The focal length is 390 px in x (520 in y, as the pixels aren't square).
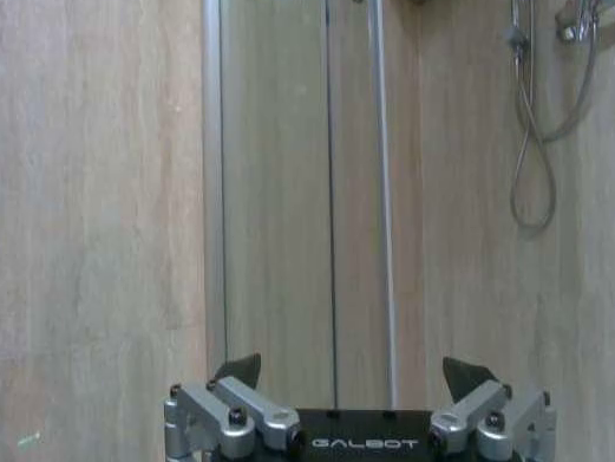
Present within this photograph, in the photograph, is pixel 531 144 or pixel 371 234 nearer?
pixel 371 234

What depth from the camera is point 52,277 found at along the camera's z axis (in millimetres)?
713

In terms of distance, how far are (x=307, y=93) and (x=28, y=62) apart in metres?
0.482

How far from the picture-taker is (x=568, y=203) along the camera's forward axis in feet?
3.459

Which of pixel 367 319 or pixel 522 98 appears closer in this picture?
pixel 367 319

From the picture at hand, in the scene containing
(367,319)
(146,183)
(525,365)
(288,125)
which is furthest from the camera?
(525,365)

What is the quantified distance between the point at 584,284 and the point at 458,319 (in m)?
0.380

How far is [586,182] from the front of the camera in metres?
1.025

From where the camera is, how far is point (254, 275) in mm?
793

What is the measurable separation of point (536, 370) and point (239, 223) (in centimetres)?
90.7

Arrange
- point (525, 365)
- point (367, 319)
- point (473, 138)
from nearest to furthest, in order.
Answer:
point (367, 319) < point (525, 365) < point (473, 138)

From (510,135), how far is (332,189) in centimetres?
83.7

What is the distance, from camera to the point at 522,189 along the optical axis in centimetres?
114.6

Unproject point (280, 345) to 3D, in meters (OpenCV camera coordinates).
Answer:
(-0.050, 0.157, 0.715)

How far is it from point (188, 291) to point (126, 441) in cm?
24.4

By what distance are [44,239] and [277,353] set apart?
0.435m

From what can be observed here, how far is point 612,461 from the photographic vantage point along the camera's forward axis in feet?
3.113

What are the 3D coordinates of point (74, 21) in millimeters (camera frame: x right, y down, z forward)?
(-429, -289, 749)

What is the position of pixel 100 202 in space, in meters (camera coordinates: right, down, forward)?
(-0.392, -0.040, 0.763)

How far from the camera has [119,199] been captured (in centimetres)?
78.2

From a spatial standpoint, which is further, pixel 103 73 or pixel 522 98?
pixel 522 98

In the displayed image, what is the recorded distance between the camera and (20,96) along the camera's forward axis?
0.696 m

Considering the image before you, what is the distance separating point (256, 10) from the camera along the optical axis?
82.1 cm
